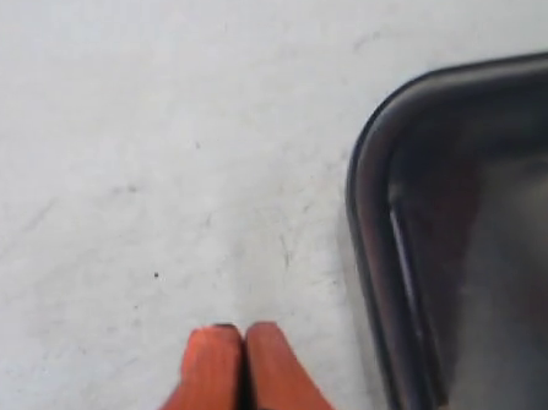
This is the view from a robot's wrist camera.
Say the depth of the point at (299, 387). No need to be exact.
Around 4in.
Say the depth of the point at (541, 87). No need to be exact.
Around 8in.
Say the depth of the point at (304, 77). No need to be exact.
Around 10in.
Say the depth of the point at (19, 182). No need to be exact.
Around 9in.
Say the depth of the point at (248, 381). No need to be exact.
Around 4in.
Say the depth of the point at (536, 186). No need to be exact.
Around 10in.
